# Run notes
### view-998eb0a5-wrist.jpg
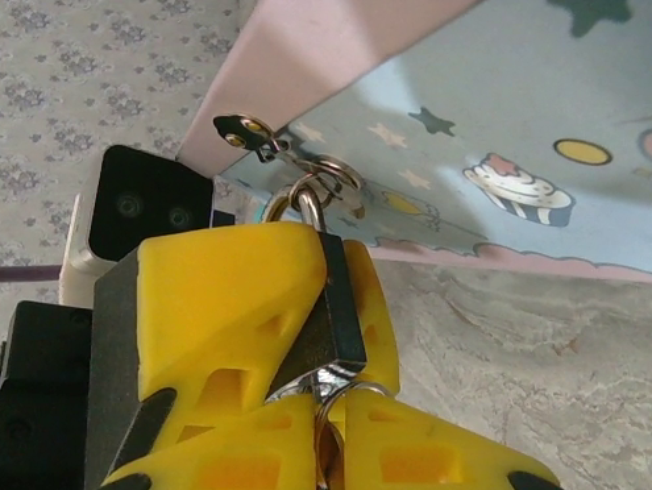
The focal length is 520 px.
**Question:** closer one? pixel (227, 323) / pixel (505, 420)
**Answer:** Pixel (227, 323)

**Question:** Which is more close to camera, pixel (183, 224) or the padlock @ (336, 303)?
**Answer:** The padlock @ (336, 303)

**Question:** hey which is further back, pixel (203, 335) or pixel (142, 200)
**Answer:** Pixel (142, 200)

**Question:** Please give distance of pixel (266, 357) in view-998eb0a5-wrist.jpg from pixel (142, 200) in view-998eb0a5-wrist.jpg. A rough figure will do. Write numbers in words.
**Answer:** Ten centimetres

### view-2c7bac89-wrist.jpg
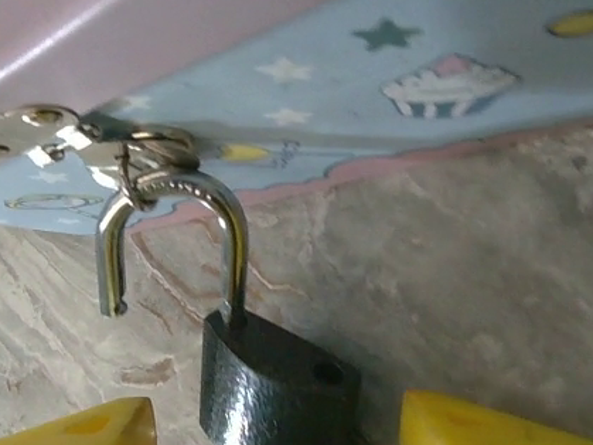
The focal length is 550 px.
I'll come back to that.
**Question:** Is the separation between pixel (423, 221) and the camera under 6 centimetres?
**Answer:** No

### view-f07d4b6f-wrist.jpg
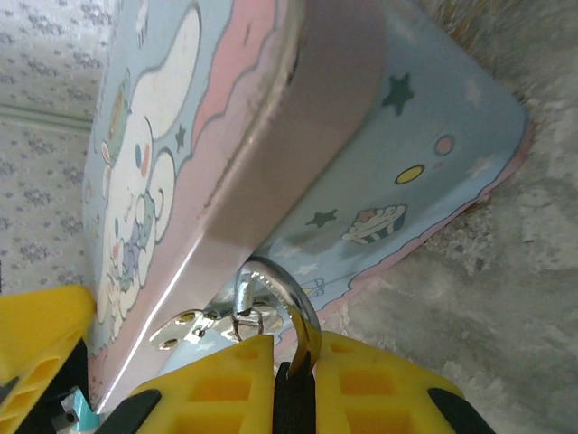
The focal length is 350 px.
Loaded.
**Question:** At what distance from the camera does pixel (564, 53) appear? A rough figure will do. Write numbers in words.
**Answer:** Eight centimetres

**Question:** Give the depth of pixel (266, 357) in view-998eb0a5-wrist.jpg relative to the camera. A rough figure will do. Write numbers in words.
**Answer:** Nine centimetres

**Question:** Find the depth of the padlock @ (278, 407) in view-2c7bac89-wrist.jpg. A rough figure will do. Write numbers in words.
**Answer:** Nine centimetres

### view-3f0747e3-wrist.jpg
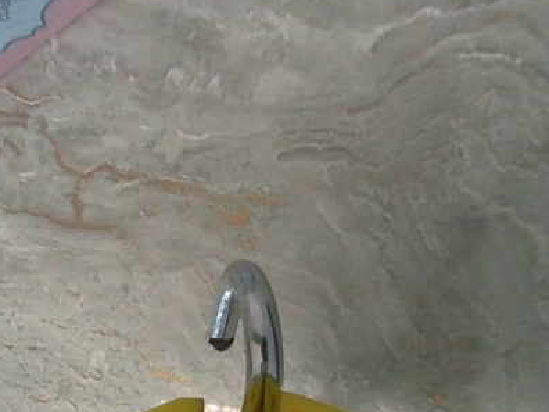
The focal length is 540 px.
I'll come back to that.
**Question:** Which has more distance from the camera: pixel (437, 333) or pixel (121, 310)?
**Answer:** Pixel (121, 310)

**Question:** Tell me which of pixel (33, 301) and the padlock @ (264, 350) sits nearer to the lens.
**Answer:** The padlock @ (264, 350)

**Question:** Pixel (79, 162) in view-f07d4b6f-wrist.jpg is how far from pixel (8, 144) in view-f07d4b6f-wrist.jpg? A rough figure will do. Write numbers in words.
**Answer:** Twelve centimetres

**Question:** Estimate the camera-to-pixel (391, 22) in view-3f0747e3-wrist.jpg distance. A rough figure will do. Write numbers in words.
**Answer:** Twelve centimetres

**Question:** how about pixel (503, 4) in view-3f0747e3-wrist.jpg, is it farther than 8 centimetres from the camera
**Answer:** Yes

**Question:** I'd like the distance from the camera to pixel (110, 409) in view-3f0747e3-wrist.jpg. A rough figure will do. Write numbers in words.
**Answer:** Fifteen centimetres

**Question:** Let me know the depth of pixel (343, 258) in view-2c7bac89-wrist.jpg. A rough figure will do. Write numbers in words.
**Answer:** Twelve centimetres

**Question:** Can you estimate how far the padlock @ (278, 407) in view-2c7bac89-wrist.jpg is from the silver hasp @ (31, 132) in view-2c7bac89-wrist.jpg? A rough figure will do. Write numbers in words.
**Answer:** Six centimetres

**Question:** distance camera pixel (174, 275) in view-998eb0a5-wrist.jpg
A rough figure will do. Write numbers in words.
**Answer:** Nine centimetres

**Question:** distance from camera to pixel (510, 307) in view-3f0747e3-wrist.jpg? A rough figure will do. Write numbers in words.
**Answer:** Eleven centimetres

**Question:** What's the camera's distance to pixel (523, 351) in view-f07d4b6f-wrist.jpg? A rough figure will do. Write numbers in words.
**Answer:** Eight centimetres

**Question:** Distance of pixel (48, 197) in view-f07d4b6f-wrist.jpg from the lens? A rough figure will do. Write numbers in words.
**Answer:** Seventy centimetres

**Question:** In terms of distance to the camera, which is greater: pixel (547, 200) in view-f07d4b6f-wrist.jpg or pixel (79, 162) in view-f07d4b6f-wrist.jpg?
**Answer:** Pixel (79, 162) in view-f07d4b6f-wrist.jpg

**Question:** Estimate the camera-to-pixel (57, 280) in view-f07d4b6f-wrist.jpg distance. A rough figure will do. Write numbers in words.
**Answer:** Sixty-six centimetres

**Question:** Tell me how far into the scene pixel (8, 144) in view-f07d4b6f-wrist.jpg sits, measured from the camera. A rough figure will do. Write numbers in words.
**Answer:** Sixty-eight centimetres

